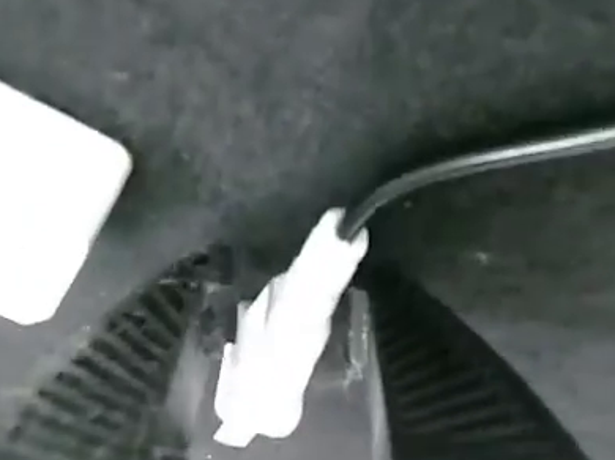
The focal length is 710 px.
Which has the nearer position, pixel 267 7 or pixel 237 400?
pixel 267 7

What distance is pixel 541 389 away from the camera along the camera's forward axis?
138 millimetres

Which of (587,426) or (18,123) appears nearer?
(18,123)

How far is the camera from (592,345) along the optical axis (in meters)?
0.122

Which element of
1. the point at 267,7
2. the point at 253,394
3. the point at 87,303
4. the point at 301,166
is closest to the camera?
the point at 267,7

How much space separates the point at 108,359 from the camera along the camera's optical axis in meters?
0.102

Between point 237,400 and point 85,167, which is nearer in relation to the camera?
point 85,167

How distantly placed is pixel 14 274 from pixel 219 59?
1.98 inches

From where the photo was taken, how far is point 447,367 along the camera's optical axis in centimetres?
10.1

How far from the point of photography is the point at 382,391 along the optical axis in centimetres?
9.7

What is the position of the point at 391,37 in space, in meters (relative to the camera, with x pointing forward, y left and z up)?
(0.080, -0.010, 0.022)

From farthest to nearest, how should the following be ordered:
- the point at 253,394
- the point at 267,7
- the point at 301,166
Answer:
the point at 253,394, the point at 301,166, the point at 267,7

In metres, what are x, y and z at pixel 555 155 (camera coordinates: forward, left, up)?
(0.088, -0.030, 0.009)

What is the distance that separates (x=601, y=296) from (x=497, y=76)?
0.150 feet

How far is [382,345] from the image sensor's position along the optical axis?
10.5 cm

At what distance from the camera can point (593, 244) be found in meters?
0.103

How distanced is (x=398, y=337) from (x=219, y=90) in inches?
1.75

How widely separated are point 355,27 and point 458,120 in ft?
0.062

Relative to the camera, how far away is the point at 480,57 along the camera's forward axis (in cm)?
8.1

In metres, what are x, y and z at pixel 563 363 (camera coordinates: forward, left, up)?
(0.128, -0.044, -0.023)

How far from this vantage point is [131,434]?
0.295 feet

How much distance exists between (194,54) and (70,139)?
30 millimetres

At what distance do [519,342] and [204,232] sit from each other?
0.057 m
